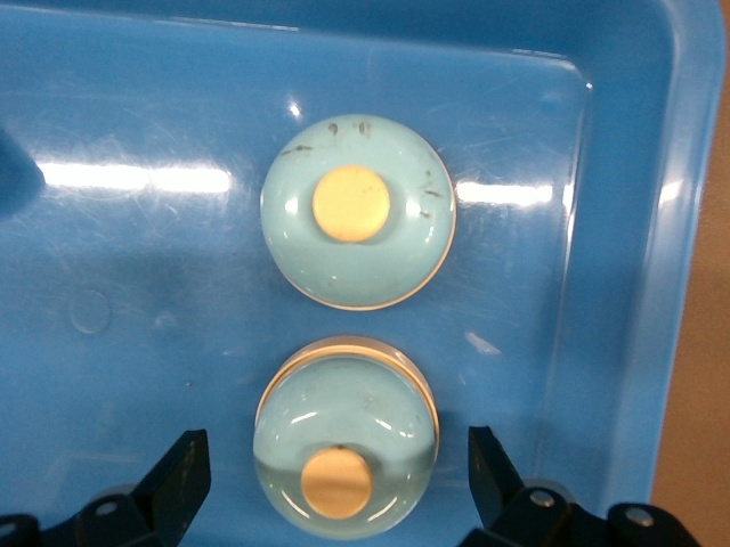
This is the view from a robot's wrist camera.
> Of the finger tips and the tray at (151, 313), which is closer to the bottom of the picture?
The finger tips.
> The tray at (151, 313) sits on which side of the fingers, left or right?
Left.
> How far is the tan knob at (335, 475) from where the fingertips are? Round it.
Approx. 4 cm.
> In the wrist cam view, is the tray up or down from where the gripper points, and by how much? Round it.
Up by 5 cm.
